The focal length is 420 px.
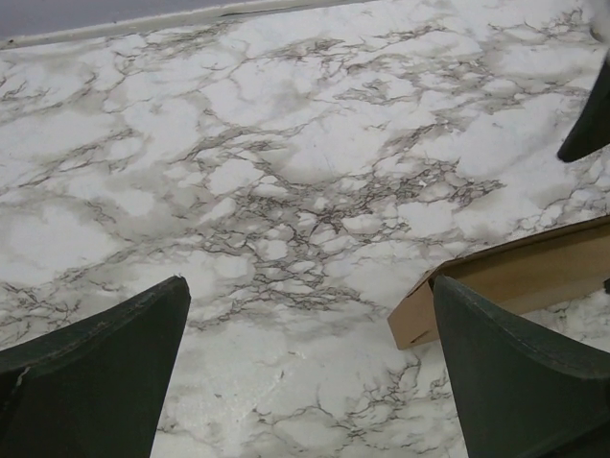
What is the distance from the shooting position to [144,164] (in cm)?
45.5

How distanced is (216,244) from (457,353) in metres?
0.32

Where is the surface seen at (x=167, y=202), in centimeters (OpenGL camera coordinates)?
(-14.0, 2.7, -43.4)

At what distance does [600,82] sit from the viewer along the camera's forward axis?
19.2 centimetres

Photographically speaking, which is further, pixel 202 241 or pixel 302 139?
pixel 302 139

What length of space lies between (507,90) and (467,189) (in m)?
0.16

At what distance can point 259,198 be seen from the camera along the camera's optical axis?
17.10 inches

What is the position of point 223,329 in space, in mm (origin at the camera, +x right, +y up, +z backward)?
(-72, -90, -374)

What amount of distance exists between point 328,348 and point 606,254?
22.4 cm

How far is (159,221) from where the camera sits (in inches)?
16.70

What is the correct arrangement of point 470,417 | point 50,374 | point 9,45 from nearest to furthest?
point 50,374 → point 470,417 → point 9,45

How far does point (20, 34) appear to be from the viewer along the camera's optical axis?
55.6cm

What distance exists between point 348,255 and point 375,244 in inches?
1.17

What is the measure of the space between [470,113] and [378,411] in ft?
1.15

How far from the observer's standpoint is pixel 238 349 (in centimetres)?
36.5

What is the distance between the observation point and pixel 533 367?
0.247 ft

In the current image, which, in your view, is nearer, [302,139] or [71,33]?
[302,139]

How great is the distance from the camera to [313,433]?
333 millimetres

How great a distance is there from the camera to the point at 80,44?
54.1cm

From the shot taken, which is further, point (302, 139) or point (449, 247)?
point (302, 139)

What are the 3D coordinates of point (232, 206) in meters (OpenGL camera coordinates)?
(-0.073, 0.022, -0.430)

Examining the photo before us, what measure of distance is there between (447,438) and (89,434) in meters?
0.32

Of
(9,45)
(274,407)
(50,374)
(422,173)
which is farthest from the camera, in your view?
(9,45)
